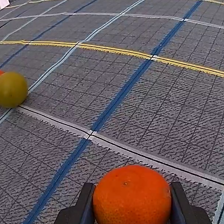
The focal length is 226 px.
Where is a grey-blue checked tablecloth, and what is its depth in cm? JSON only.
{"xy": [206, 102], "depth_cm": 17.3}
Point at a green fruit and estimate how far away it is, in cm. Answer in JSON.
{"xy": [10, 90], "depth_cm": 18.8}
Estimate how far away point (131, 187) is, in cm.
9.8
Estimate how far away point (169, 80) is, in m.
0.196
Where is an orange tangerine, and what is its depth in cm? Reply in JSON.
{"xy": [132, 204], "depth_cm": 9.3}
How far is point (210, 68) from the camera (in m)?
0.202
